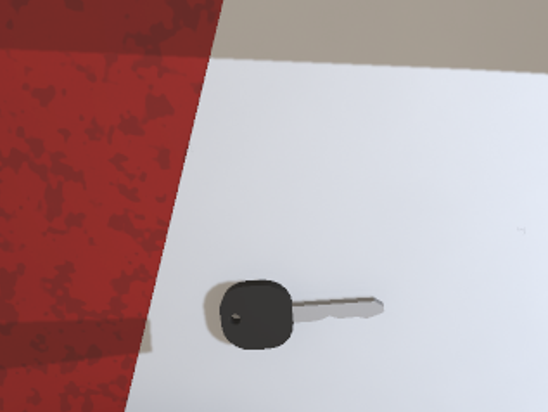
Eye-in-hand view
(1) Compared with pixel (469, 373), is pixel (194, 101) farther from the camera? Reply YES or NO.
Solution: NO
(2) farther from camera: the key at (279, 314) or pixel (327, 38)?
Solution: the key at (279, 314)
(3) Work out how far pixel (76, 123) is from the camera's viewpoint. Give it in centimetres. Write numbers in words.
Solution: sixteen centimetres
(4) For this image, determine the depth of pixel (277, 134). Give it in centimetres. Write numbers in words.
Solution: sixteen centimetres
